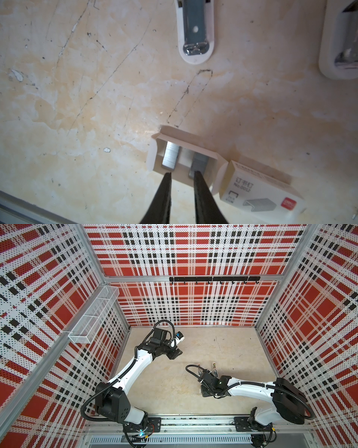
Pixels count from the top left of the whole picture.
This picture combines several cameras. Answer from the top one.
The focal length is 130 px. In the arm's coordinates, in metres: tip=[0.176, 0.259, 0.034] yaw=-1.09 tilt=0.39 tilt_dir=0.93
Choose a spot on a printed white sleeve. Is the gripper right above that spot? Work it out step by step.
Printed white sleeve: at (259, 192)
Where the gripper would land: (184, 163)
Offset right in the picture ≈ 0.060 m
Offset up in the picture ≈ -0.010 m
Picture right, in the arm's axes = (cos(yaw), sin(yaw)) = (cos(-1.09), sin(-1.09)) = (0.462, -0.887)
Picture up, in the arm's axes = (-sin(yaw), cos(yaw)) = (0.887, 0.462)
Move = offset right × picture right + offset up × picture up = 0.060 × (0.462, -0.887) + (-0.010) × (0.887, 0.462) = (0.019, -0.058) m
Goal = tip + move = (0.176, 0.259) + (0.019, -0.058) = (0.195, 0.201) m
Distance to move = √(0.019² + (-0.058)²) = 0.061 m
Lined up (within 0.02 m)? 0.061 ≥ 0.02, so no
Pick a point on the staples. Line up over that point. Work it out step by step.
Staples: at (171, 155)
Where the gripper would land: (184, 163)
Offset right in the picture ≈ -0.011 m
Offset up in the picture ≈ 0.009 m
Picture right, in the arm's axes = (cos(yaw), sin(yaw)) = (cos(-1.09), sin(-1.09)) = (0.462, -0.887)
Picture up, in the arm's axes = (-sin(yaw), cos(yaw)) = (0.887, 0.462)
Move = offset right × picture right + offset up × picture up = -0.011 × (0.462, -0.887) + 0.009 × (0.887, 0.462) = (0.003, 0.014) m
Goal = tip + move = (0.176, 0.259) + (0.003, 0.014) = (0.179, 0.273) m
Distance to move = √(0.003² + 0.014²) = 0.014 m
Lined up to begin with (within 0.02 m)? 0.014 < 0.02, so yes
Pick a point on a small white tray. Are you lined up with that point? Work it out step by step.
Small white tray: at (186, 136)
Where the gripper would land: (184, 163)
Offset right in the picture ≈ 0.002 m
Offset up in the picture ≈ 0.025 m
Picture right, in the arm's axes = (cos(yaw), sin(yaw)) = (cos(-1.09), sin(-1.09)) = (0.462, -0.887)
Picture up, in the arm's axes = (-sin(yaw), cos(yaw)) = (0.887, 0.462)
Move = offset right × picture right + offset up × picture up = 0.002 × (0.462, -0.887) + 0.025 × (0.887, 0.462) = (0.023, 0.010) m
Goal = tip + move = (0.176, 0.259) + (0.023, 0.010) = (0.199, 0.269) m
Distance to move = √(0.023² + 0.010²) = 0.025 m
Lined up (within 0.02 m)? 0.025 ≥ 0.02, so no
